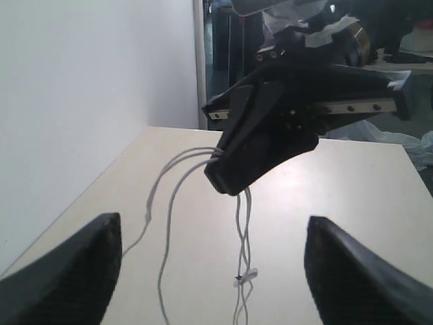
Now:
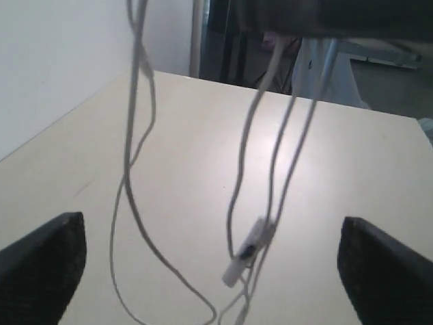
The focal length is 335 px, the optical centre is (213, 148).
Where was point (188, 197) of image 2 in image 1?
[204, 239]
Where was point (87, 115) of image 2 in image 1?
[116, 175]
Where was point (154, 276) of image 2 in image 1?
[180, 307]
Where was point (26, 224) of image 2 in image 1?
hidden
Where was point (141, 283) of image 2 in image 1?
[171, 314]
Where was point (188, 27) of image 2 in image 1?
[195, 81]
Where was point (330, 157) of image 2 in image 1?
[324, 192]
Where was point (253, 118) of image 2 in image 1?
hidden
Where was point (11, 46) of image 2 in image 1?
[57, 132]
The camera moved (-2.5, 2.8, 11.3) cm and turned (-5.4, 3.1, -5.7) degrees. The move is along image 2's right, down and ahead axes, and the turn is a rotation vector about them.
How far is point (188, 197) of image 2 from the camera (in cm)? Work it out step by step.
Same point in image 1: (204, 239)
Lens distortion: small
Corrected for the turn = (204, 239) rotated by (5.4, -3.1, 5.7) degrees = (179, 204)
Parallax in x = 179 − 188 = -9 px, too small to triangulate
Estimated depth ≈ 48.1 cm
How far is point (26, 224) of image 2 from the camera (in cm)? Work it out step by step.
Same point in image 1: hidden, so can't triangulate
Estimated depth ≈ 41.1 cm
